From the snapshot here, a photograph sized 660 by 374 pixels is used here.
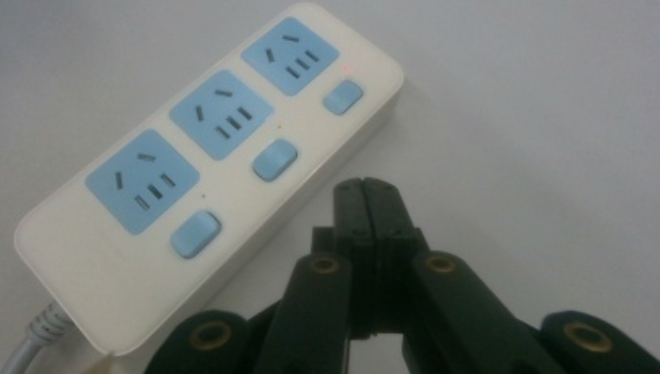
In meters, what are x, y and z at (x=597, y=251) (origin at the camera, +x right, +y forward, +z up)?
(0.128, 0.168, -0.031)

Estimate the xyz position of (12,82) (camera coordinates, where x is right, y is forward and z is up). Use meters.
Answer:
(-0.170, 0.188, 0.056)

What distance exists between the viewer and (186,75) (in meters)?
0.193

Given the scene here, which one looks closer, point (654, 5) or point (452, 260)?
point (452, 260)

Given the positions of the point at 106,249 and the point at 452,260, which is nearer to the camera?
the point at 452,260

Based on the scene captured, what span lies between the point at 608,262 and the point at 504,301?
56 millimetres

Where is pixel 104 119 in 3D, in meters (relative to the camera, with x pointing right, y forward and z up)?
(-0.118, 0.183, 0.035)

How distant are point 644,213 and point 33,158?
0.307m

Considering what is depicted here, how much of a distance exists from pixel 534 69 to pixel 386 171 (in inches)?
4.31

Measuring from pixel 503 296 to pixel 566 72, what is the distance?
0.135 metres

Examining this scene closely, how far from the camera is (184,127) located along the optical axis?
0.149 m

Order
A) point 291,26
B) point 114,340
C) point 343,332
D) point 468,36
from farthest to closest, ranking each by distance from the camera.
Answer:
point 468,36 → point 291,26 → point 114,340 → point 343,332

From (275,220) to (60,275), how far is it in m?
0.080

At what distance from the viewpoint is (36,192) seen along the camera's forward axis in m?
0.170

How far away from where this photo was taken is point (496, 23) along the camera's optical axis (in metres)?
0.210

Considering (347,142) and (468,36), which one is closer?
(347,142)

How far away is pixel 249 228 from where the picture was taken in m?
0.137

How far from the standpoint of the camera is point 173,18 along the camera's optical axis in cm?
20.4

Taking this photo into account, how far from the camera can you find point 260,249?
0.162 metres

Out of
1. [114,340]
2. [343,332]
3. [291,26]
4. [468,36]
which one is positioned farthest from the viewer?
[468,36]

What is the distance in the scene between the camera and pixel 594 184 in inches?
7.05

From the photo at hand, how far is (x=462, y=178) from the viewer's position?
178 mm

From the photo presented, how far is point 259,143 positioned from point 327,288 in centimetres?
9.4
